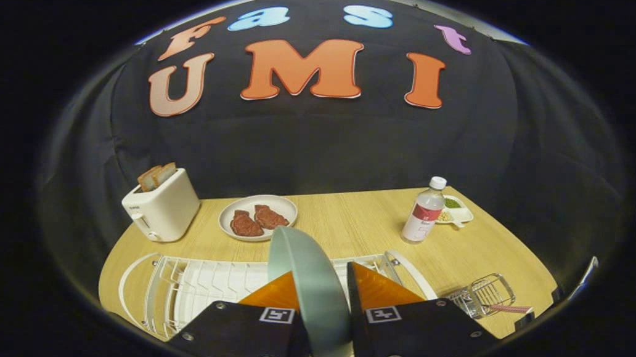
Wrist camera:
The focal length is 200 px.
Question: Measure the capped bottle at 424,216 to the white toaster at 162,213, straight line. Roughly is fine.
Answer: roughly 55 centimetres

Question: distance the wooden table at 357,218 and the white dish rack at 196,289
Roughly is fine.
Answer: roughly 41 centimetres

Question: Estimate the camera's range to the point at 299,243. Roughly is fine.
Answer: roughly 13 centimetres

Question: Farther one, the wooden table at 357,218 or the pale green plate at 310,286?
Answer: the wooden table

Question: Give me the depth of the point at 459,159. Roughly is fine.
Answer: roughly 65 centimetres

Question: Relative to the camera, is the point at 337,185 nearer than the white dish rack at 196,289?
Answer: nope

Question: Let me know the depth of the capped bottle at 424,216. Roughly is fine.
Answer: roughly 34 centimetres

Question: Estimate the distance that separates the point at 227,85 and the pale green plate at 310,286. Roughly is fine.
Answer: roughly 61 centimetres

